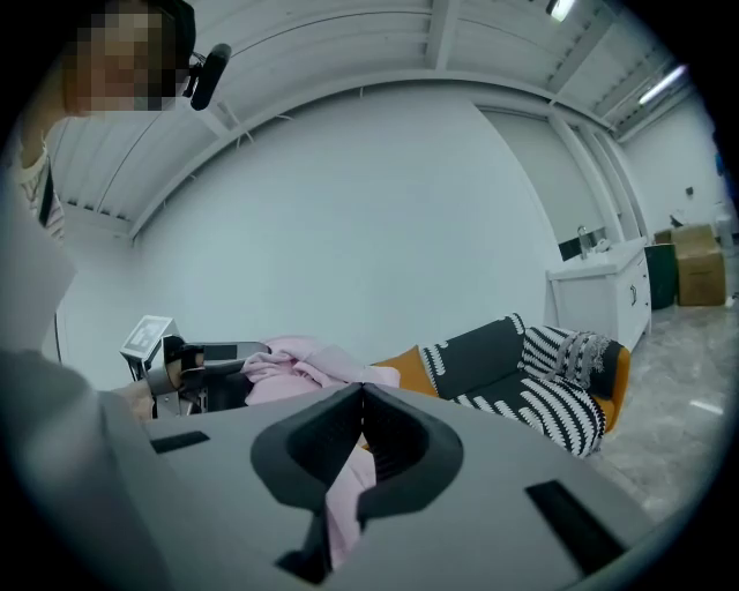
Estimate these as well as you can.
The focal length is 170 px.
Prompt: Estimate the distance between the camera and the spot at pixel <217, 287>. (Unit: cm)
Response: roughly 100.6 centimeters

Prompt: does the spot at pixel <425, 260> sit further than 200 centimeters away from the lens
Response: nope

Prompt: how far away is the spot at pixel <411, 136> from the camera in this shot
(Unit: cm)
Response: roughly 91.8 centimeters

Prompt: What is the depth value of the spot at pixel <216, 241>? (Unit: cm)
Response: roughly 101.7 centimeters

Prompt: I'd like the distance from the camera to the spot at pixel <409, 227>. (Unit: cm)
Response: roughly 91.1 centimeters

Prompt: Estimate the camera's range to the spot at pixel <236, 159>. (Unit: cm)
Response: roughly 102.7 centimeters

